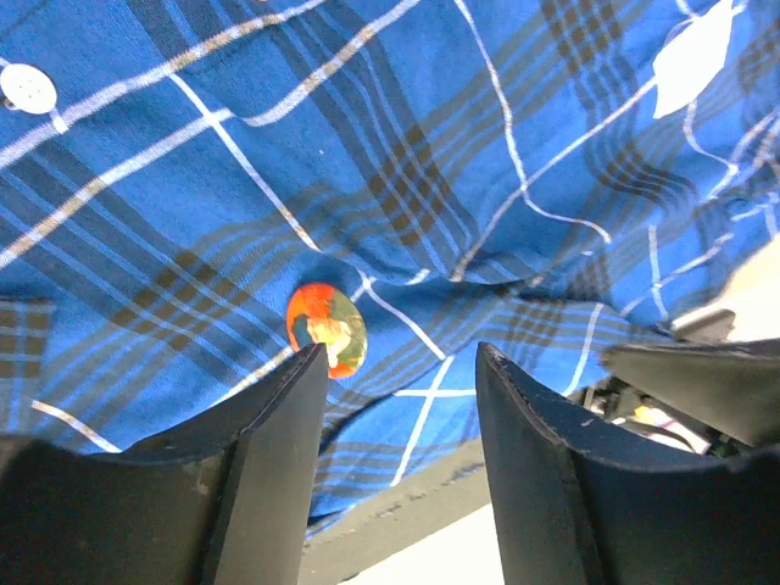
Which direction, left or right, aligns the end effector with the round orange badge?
left
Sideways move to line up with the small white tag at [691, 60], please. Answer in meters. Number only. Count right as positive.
0.155
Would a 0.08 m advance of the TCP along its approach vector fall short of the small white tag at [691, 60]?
yes
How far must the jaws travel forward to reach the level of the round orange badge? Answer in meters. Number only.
0.043
